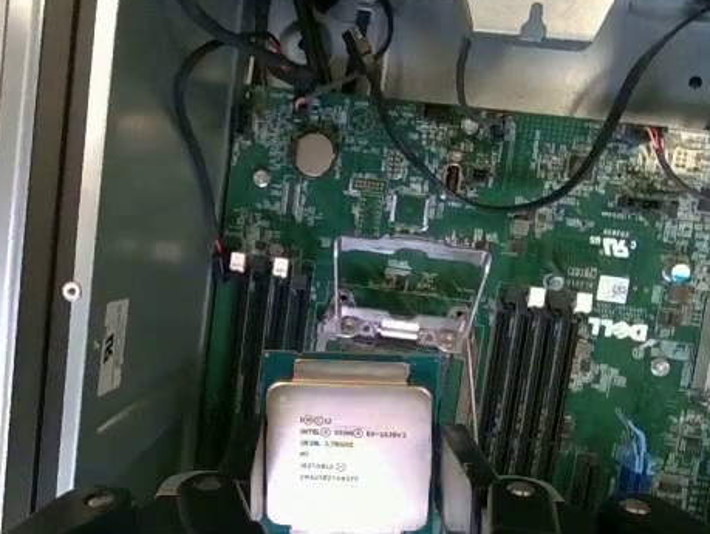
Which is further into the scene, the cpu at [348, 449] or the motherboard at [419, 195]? The motherboard is further away.
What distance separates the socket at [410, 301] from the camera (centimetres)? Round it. About 29 centimetres from the camera.
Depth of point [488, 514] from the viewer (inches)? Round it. I'd say 4 inches.
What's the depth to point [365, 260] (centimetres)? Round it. Its depth is about 29 centimetres.
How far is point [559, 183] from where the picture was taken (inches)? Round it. 11 inches or so.
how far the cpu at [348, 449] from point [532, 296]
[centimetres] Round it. The distance is about 16 centimetres.
